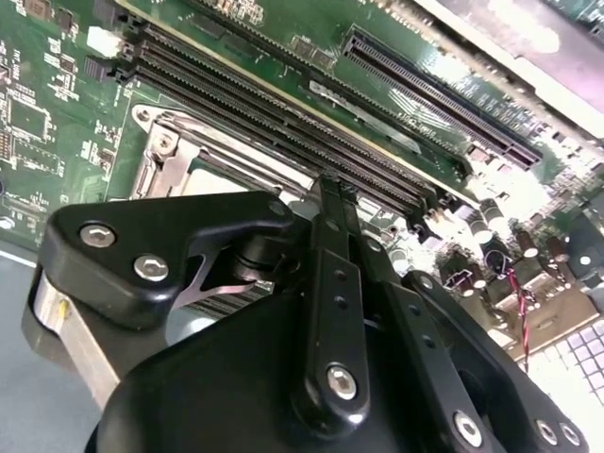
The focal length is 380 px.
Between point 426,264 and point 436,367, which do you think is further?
point 426,264

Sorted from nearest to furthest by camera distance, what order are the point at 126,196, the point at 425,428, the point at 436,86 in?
the point at 425,428, the point at 436,86, the point at 126,196

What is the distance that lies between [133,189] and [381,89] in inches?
4.72

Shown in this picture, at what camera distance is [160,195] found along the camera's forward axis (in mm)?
175

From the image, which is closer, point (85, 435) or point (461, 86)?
point (461, 86)

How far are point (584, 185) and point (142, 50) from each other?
19.0 cm

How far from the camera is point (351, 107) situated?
0.133m

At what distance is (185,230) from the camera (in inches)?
3.39

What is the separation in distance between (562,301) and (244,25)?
0.614 feet

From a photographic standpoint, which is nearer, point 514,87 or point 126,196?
point 514,87

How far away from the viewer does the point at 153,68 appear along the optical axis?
0.466 ft

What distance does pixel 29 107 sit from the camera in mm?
159

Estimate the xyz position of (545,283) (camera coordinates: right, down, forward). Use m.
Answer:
(0.120, 0.029, 0.181)

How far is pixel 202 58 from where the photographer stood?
0.138 meters

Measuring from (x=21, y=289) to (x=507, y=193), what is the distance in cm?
25.3

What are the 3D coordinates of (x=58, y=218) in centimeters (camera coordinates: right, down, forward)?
(-4.6, -0.1, 7.0)

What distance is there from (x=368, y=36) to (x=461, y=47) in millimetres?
68

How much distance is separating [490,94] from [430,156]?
32mm

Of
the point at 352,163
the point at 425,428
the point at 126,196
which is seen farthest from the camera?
the point at 126,196

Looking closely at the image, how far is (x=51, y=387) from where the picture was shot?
7.04 inches

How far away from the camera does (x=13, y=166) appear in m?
0.179

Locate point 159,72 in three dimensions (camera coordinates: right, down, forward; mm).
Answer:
(-54, -59, 143)

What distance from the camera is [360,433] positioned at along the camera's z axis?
6.3 cm
